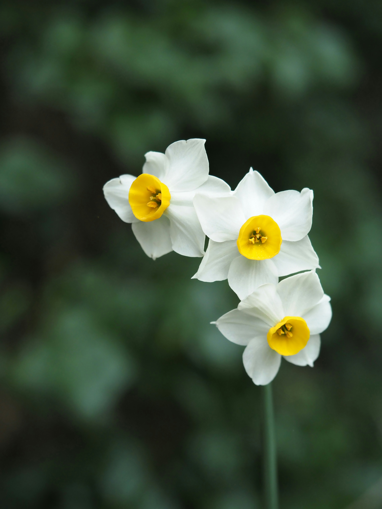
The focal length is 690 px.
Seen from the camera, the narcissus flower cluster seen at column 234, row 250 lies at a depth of 20.7 cm.
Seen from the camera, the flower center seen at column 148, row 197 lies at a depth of 21.3 cm.
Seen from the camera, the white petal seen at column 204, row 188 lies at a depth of 20.7 cm.
